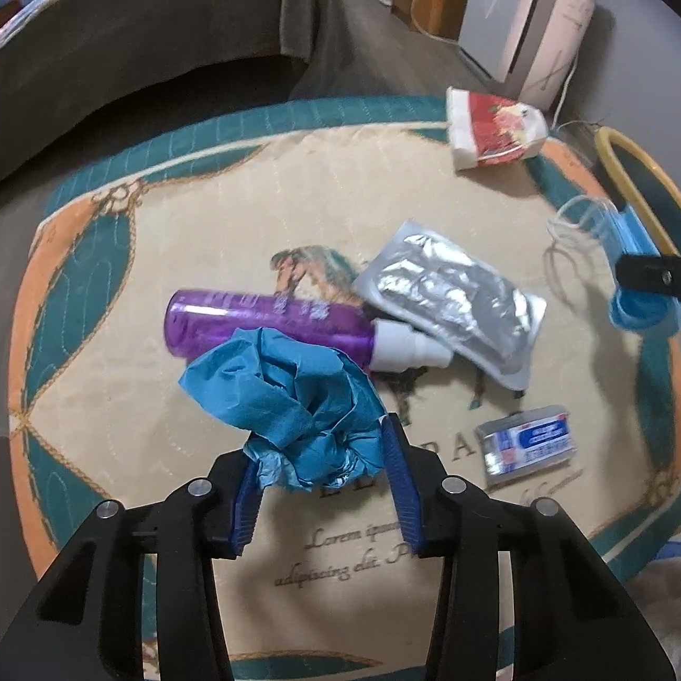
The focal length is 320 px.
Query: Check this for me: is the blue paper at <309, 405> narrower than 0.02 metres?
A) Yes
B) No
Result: B
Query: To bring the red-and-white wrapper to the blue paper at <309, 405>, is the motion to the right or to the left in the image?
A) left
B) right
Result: A
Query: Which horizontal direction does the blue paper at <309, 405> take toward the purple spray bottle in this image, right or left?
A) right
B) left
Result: B
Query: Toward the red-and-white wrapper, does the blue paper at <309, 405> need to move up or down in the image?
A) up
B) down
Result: A
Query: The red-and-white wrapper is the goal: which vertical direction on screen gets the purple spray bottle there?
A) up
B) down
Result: A
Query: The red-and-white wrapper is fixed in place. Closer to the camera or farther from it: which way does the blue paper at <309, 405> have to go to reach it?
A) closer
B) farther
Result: B
